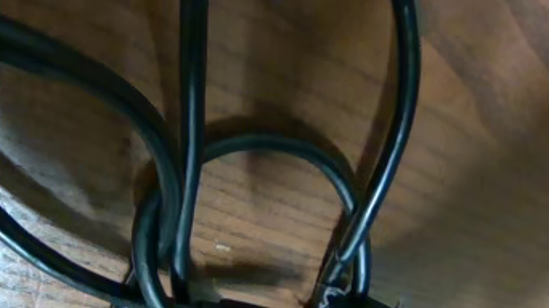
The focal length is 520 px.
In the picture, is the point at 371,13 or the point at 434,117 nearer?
the point at 371,13

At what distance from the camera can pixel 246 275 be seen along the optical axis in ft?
0.44

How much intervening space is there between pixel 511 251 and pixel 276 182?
97mm

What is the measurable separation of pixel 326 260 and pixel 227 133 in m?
0.05

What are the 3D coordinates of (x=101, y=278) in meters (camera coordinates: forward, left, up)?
(0.112, 0.039, -0.028)

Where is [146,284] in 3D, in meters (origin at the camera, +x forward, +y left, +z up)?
(0.110, 0.028, -0.029)

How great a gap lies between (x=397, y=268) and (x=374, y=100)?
59 mm

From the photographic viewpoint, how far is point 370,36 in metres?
0.12

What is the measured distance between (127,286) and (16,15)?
6.5cm

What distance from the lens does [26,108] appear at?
0.293 ft

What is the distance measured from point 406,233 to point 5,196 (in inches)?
4.24

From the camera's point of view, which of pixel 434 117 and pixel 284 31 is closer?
pixel 284 31

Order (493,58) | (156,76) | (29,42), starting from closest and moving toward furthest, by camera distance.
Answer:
(29,42)
(156,76)
(493,58)

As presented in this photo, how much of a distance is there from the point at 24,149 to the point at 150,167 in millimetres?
26

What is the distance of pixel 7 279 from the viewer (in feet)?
0.34

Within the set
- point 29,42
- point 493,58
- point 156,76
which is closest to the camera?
point 29,42

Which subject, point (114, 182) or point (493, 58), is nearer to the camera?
point (114, 182)

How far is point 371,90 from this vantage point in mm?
124

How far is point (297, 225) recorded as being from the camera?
0.440 ft

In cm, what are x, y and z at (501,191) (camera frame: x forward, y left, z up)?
(16.4, -6.5, -1.1)

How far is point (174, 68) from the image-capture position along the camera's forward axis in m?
0.10

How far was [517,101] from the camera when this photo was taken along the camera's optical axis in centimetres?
14.7

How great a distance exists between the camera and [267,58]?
10.7 centimetres
